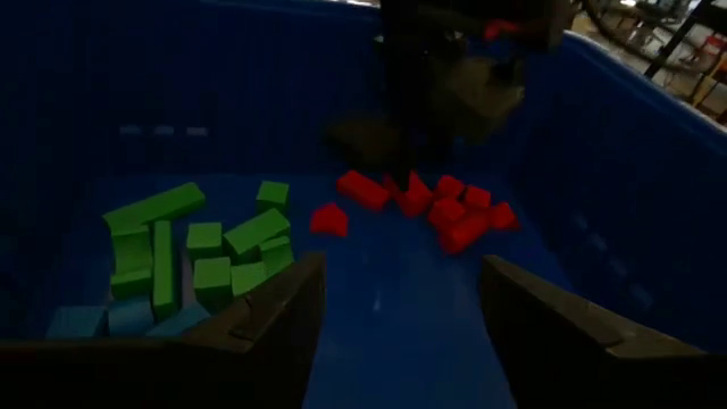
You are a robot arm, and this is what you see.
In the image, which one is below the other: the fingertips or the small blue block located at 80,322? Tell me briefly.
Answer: In the image, the small blue block located at 80,322 is below the fingertips.
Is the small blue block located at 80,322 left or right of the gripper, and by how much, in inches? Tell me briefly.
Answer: 8.5 in left or so.
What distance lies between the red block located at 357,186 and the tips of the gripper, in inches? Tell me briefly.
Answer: About 13.3 in straight-line.
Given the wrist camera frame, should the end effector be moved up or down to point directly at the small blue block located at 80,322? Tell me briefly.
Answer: Down, in the camera frame.
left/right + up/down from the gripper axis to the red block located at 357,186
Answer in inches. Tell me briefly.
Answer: The gripper should go 0.6 in left and 3.2 in down.
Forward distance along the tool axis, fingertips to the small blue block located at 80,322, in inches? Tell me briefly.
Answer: Looks like 4.8 in.
